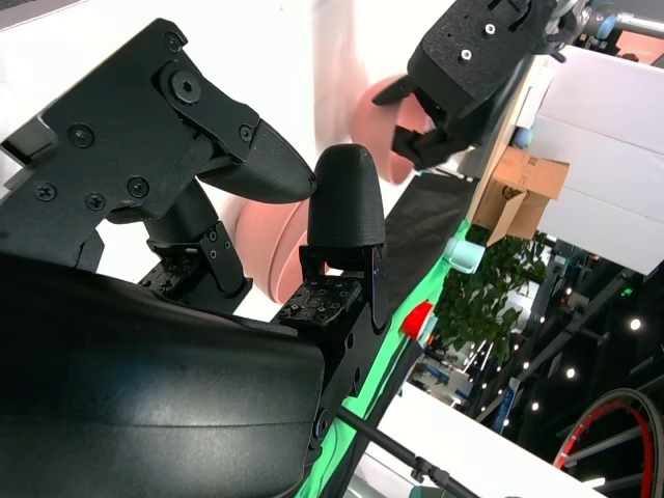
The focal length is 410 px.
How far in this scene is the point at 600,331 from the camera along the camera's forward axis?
4383mm

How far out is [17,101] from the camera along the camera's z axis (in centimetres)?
16.8

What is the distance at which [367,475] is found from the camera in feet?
7.030

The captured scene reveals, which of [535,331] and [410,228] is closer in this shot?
[410,228]

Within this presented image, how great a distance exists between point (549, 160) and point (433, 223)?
133.8cm

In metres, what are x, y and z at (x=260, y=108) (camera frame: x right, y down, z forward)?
(-0.058, -0.113, 0.320)

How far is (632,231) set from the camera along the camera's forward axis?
2270 millimetres

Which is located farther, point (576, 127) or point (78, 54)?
point (576, 127)

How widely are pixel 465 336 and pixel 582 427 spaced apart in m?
1.729

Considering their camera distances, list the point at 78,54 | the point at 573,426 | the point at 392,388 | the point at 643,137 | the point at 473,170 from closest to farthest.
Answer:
the point at 78,54 < the point at 392,388 < the point at 473,170 < the point at 643,137 < the point at 573,426

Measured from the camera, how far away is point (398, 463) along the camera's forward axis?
216.1cm

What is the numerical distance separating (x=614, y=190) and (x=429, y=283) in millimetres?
1793

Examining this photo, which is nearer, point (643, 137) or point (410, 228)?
point (410, 228)

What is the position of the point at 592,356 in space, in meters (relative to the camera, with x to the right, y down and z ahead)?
(2.801, 1.134, 4.394)

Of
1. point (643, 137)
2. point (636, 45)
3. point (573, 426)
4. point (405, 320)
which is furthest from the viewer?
point (573, 426)

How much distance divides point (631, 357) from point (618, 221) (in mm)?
2574

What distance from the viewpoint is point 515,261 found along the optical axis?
331.9 cm

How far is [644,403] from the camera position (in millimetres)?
3363

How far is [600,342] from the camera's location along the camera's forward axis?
4.270 m

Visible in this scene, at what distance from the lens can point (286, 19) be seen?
0.305m

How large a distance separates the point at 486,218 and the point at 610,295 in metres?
2.930

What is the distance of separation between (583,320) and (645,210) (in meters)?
2.583

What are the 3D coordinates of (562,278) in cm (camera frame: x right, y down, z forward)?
(243.1, 28.4, 433.2)
